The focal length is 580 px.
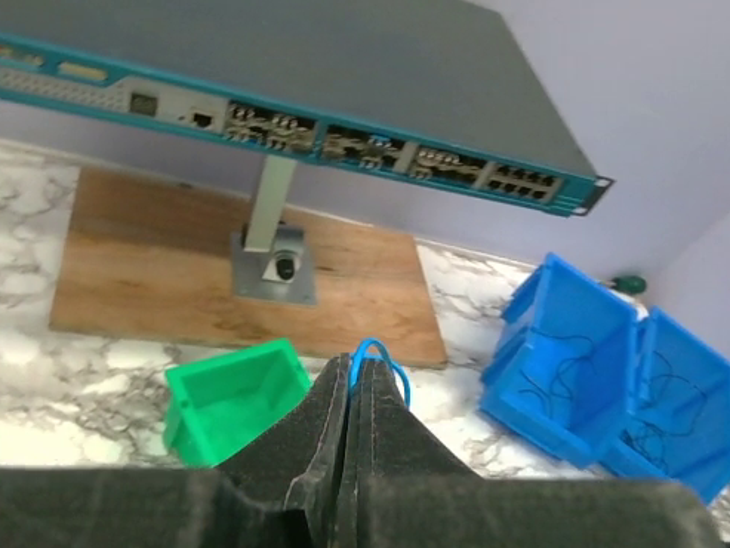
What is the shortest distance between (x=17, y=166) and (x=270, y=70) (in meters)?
0.410

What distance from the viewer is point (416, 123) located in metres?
0.421

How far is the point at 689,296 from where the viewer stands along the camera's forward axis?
983 mm

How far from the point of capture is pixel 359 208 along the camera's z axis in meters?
0.823

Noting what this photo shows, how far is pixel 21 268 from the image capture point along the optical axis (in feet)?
1.888

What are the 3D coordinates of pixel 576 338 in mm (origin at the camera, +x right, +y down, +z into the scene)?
(309, 94, 831)

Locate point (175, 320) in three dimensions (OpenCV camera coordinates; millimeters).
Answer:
(-193, 48, 595)

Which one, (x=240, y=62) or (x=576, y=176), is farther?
(x=576, y=176)

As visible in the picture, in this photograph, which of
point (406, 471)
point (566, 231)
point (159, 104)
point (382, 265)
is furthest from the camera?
point (566, 231)

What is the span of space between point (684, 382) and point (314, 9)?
0.734 metres

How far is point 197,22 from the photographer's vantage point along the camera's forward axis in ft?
1.342

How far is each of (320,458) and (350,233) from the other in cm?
72.2

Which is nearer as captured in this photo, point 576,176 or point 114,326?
point 576,176

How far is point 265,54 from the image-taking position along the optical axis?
41.3 centimetres

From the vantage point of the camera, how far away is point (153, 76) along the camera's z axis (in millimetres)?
355

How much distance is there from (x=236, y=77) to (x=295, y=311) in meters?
0.334

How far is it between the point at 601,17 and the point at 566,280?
33.0 cm

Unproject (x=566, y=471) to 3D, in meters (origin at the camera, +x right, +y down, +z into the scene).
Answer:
(0.249, 0.244, 0.695)

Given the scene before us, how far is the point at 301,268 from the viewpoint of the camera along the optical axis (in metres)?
0.712

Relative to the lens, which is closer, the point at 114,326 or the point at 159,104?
the point at 159,104

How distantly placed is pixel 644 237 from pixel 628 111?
27.6cm

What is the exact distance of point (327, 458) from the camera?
82 millimetres

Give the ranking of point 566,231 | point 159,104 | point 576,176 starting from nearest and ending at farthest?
point 159,104, point 576,176, point 566,231
